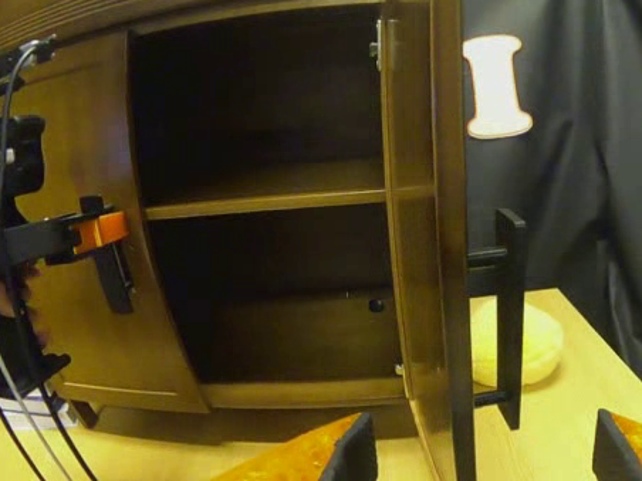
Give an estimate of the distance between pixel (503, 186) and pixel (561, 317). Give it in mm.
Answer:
approximately 416 millimeters
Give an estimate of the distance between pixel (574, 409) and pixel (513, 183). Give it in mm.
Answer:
approximately 681 millimeters
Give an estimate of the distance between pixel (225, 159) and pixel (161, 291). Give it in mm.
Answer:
approximately 331 millimeters
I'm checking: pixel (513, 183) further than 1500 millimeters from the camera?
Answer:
no
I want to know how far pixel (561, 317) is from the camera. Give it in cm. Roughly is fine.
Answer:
approximately 78 centimeters
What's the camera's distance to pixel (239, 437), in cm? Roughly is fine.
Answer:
approximately 62 centimeters
